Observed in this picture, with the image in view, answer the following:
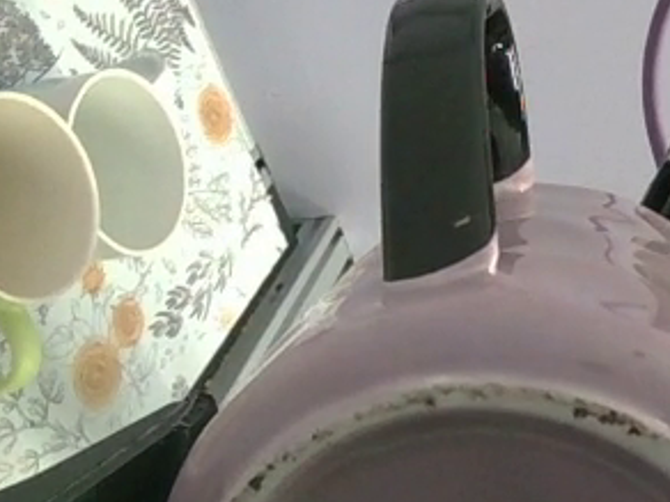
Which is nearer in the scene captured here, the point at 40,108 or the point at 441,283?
the point at 441,283

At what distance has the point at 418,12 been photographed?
0.438 ft

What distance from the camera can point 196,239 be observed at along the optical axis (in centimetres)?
68.7

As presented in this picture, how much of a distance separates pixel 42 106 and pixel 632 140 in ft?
1.499

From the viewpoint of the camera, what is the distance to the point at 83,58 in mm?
604

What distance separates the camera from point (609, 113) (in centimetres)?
72.0

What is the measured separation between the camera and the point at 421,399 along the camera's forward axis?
0.096m

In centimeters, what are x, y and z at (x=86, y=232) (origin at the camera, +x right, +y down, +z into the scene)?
(-10.0, -0.7, 43.8)

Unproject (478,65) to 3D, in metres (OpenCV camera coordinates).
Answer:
(0.018, -0.023, 0.123)

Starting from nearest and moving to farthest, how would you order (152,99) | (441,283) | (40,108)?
(441,283) < (40,108) < (152,99)

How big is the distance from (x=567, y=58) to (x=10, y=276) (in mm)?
439

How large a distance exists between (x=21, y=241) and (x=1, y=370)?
117 mm

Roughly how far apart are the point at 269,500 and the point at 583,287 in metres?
0.040

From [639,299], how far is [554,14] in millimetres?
620

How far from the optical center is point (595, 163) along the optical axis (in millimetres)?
749

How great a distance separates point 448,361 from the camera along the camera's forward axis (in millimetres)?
96

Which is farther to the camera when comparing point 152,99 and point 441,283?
point 152,99

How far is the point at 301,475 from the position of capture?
0.100m

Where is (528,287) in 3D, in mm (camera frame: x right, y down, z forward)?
(21, 4, 104)

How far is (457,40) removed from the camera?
4.96 inches

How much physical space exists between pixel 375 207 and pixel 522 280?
0.741m

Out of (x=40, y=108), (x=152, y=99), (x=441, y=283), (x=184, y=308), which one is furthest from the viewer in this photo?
(x=184, y=308)
